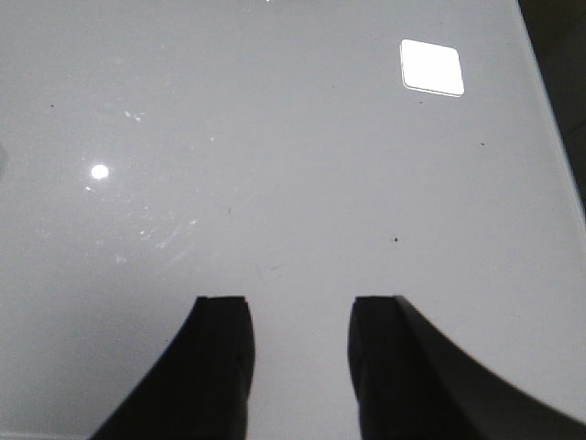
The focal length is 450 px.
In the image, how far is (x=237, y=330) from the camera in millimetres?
95

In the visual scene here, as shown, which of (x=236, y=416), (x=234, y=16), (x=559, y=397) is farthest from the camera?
(x=234, y=16)

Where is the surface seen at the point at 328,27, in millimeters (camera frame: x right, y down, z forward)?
(44, -207, 518)

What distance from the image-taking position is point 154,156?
0.40 m

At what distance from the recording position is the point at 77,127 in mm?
396

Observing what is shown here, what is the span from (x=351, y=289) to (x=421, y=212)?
108 mm

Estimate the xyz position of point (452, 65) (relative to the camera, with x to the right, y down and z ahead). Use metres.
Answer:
(0.189, -0.167, 0.528)

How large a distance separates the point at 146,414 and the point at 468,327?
1.170 feet

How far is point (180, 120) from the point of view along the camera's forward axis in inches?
16.51

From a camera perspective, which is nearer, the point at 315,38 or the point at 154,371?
the point at 154,371

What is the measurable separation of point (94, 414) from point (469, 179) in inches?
15.00

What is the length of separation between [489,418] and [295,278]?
0.30 metres

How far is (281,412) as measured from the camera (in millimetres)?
320

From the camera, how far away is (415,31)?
543 millimetres

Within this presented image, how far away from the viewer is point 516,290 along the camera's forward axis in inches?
15.89

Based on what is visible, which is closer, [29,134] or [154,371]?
[154,371]

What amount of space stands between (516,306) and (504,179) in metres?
0.13

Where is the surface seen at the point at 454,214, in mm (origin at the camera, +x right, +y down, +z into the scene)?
(156, 5, 429)

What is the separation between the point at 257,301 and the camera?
0.35 metres

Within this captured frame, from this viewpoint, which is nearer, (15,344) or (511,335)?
(15,344)

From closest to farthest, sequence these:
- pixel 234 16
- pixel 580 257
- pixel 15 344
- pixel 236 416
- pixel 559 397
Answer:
pixel 236 416
pixel 15 344
pixel 559 397
pixel 580 257
pixel 234 16

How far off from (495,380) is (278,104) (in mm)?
401

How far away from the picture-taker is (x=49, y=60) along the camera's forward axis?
423 millimetres
